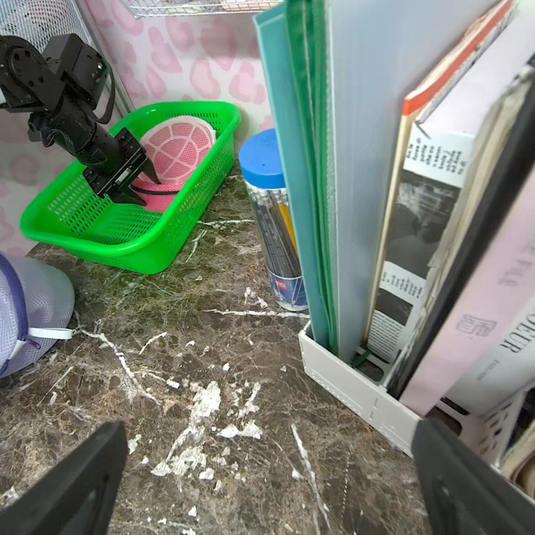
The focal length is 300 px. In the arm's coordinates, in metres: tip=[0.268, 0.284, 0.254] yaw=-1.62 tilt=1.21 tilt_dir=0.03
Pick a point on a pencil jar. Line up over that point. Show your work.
Pencil jar: at (257, 154)
Going straight down, the gripper lands at: (315, 518)
Gap right in the image ≈ -0.014 m
Gap up in the image ≈ 0.219 m
Image right, in the arm's axes = (cos(yaw), sin(yaw)) = (cos(-1.62), sin(-1.62)) = (-0.049, -0.999)
Image up, in the arm's axes = (-sin(yaw), cos(yaw)) = (0.999, -0.049)
Move = gap right × image right + gap up × image up = -0.014 × (-0.049, -0.999) + 0.219 × (0.999, -0.049) = (0.219, 0.003) m
Goal = tip + move = (0.268, 0.284) + (0.219, 0.003) = (0.487, 0.287) m
Distance to move = √(0.219² + 0.003²) = 0.219 m
Lined up to begin with (within 0.02 m)? 0.219 ≥ 0.02, so no
